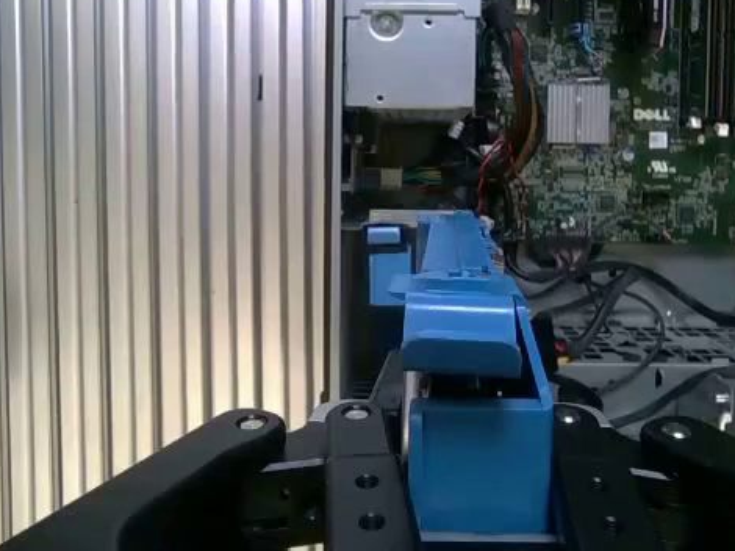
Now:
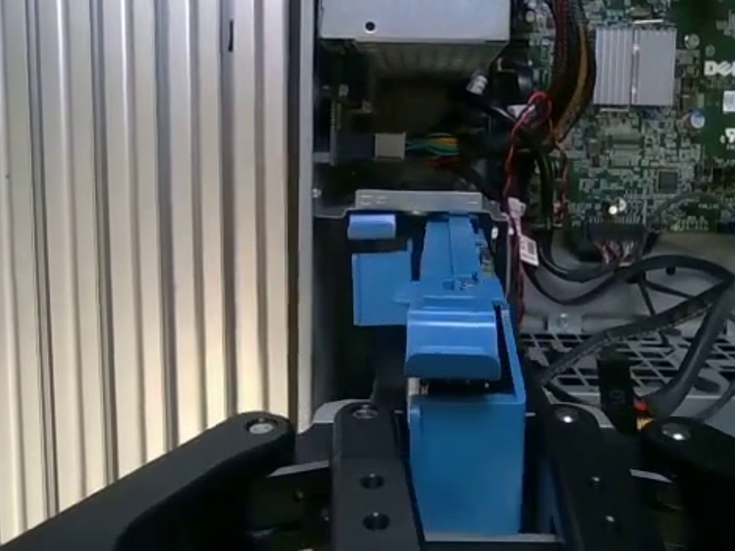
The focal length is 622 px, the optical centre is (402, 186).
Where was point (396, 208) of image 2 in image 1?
[399, 222]
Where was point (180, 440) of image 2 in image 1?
[216, 418]
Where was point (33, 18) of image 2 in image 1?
[100, 74]
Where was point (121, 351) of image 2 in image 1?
[168, 344]
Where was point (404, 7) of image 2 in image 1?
[403, 85]
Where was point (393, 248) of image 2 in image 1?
[398, 250]
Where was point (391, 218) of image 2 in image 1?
[397, 229]
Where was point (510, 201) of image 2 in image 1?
[482, 218]
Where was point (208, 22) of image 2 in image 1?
[241, 78]
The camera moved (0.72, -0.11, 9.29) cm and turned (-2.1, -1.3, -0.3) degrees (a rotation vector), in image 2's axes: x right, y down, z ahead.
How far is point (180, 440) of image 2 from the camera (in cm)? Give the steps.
Same point in image 1: (216, 418)
Lens distortion: small
Without the rotation = (216, 418) rotated by (2.1, 1.3, 0.3) degrees = (232, 390)
Disparity in x = 232 − 180 = 52 px
Pixels from centre = 232 − 402 = -170 px
Depth = (focal length × move right − pixels from centre × move ahead) ÷ disparity = (622 × 0.72 − (-170) × 9.29) ÷ 52 = (447.84 − (-1579.3)) ÷ 52 = 2027.14 ÷ 52 = 39.0 cm
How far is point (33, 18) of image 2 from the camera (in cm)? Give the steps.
Same point in image 1: (100, 74)
Lens distortion: small
Without the rotation = (100, 74) rotated by (2.1, 1.3, 0.3) degrees = (116, 50)
Disparity in x = 116 − 33 = 83 px
Pixels from centre = 116 − 402 = -286 px
Depth = (focal length × move right − pixels from centre × move ahead) ÷ disparity = (622 × 0.72 − (-286) × 9.29) ÷ 83 = (447.84 − (-2656.94)) ÷ 83 = 3104.78 ÷ 83 = 37.4 cm
